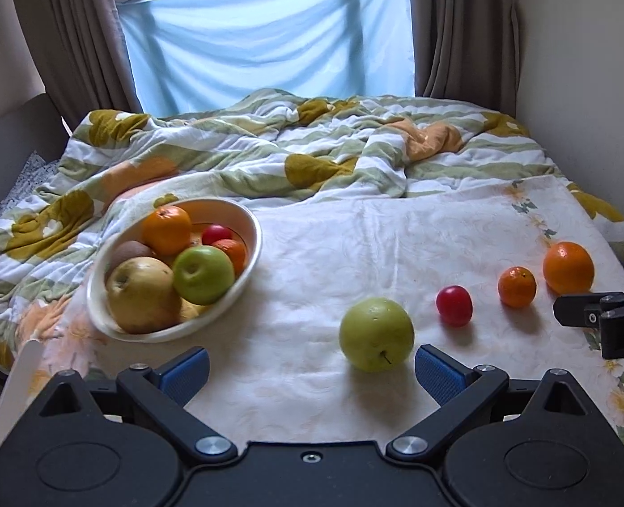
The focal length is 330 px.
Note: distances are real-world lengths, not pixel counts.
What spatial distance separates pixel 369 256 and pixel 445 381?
0.711 feet

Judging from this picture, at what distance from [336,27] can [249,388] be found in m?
1.452

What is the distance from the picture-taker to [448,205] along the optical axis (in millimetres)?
371

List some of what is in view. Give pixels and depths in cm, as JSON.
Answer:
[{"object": "yellow apple", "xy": [144, 294], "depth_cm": 24.0}, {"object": "white floral cloth", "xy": [356, 238], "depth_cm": 33.7}]

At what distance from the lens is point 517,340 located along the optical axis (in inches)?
9.10

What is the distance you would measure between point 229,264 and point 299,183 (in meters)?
0.499

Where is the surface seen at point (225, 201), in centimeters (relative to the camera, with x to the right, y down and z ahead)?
(-9.5, -5.8, 35.8)

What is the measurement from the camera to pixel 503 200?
1.209 ft

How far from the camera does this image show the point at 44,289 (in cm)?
62.0

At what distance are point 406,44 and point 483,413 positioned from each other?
156.6 cm

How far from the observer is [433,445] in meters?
0.059

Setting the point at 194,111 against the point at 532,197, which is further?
the point at 194,111

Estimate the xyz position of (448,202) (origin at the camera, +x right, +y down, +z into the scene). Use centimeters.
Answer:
(16.6, -6.4, 38.2)

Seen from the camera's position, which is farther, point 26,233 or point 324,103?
point 324,103

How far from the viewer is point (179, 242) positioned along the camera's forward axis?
33.3cm

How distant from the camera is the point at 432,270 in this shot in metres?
0.297

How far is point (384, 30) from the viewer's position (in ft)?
3.923

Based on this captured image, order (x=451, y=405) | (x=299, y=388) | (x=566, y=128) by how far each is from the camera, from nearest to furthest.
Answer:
(x=451, y=405)
(x=299, y=388)
(x=566, y=128)
